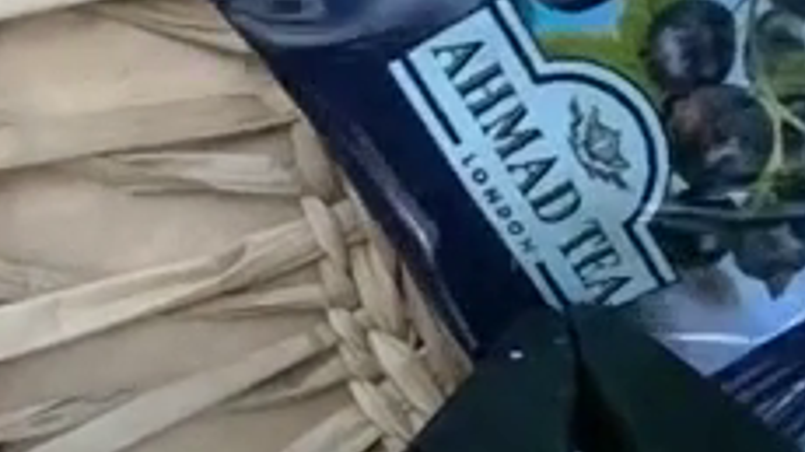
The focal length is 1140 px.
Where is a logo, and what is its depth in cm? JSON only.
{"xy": [540, 120], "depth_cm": 10.0}
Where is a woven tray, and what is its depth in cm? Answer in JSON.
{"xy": [36, 355], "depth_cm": 10.9}
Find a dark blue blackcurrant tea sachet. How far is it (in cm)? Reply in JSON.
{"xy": [603, 8], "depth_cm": 9.8}
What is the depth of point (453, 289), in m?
0.103
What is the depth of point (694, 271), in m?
0.104
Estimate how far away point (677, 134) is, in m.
0.100
